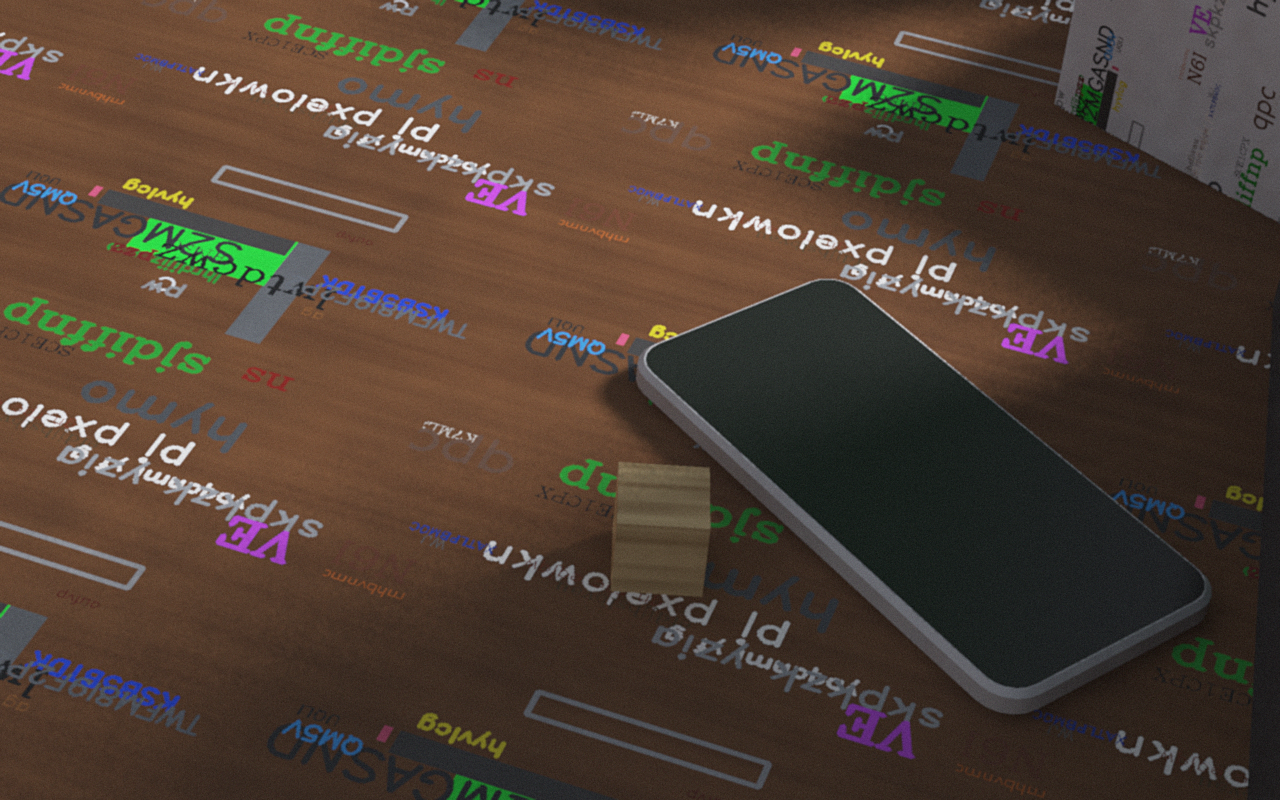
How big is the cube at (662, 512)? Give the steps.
Real size ≈ 3.0 cm
Endpoints: (657, 593), (665, 465)
Size in pixels = √((665 - 657)² + (593 - 465)²) = 128 px
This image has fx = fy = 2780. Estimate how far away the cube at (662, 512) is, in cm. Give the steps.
Distance from the camera = focal length × real size / size in pixels = 2780 × 3.0 / 128 = 65.2 cm
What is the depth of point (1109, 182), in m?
0.806
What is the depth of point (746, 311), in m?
0.732
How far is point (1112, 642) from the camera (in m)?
0.645
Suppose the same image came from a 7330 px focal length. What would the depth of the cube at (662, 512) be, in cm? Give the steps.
Distance from the camera = focal length × real size / size in pixels = 7330 × 3.0 / 128 = 171.8 cm
